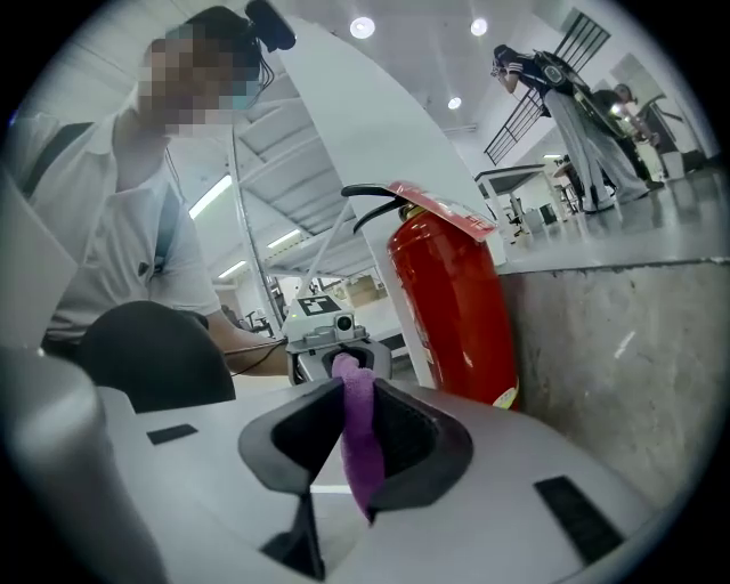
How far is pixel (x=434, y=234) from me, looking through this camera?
about 0.168 metres
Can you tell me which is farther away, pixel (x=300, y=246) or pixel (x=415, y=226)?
pixel (x=300, y=246)
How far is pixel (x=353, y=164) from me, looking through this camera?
about 0.305 metres
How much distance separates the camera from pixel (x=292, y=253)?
about 0.633 metres
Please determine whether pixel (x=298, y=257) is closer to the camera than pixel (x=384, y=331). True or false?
false
